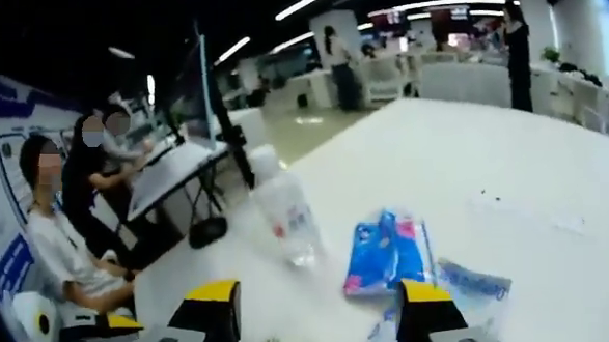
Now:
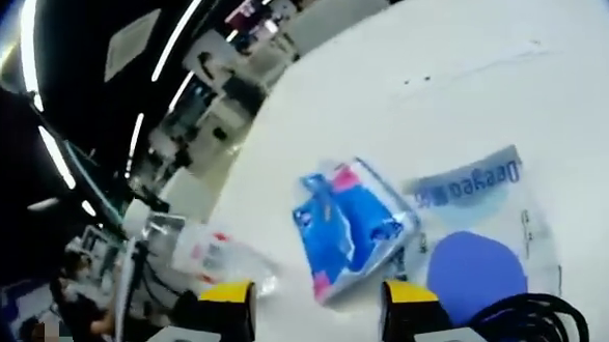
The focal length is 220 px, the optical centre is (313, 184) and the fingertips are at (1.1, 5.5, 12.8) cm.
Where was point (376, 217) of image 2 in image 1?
[414, 266]
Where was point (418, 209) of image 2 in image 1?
[438, 278]
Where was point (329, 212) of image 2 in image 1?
[386, 243]
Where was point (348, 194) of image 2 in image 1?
[404, 240]
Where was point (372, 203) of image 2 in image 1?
[416, 257]
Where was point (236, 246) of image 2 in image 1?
[312, 224]
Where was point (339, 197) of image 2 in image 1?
[398, 239]
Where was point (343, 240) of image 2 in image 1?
[390, 267]
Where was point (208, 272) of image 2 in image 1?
[287, 228]
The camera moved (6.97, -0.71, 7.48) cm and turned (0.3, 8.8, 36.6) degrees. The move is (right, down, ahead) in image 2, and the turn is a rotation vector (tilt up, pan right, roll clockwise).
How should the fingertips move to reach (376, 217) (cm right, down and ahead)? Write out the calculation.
Same point in image 1: (414, 266)
Lens distortion: too large to triangulate
Depth by eye ~ 17.4 cm
Right of the camera = (x - centre x) * depth / focal length = (376 - 313) * 17.4 / 220 = 5.0 cm
Down from the camera = (y - centre y) * depth / focal length = (217 - 184) * 17.4 / 220 = 2.6 cm
Offset = (right, down, depth) - fingertips = (5.0, 2.6, 17.4) - (1.1, 5.5, 12.8) = (3.9, -2.9, 4.6) cm
Would the fingertips close on that exact spot? no
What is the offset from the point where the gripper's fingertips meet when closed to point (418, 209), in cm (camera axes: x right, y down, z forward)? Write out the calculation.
Same point in image 1: (438, 278)
Lens distortion: too large to triangulate
Depth by eye ~ 16.2 cm
Right of the camera ~ 8.4 cm
Down from the camera ~ 2.1 cm
Offset = (right, down, depth) - fingertips = (8.4, 2.1, 16.2) - (1.1, 5.5, 12.8) = (7.3, -3.4, 3.4) cm
Would the fingertips close on that exact spot? no
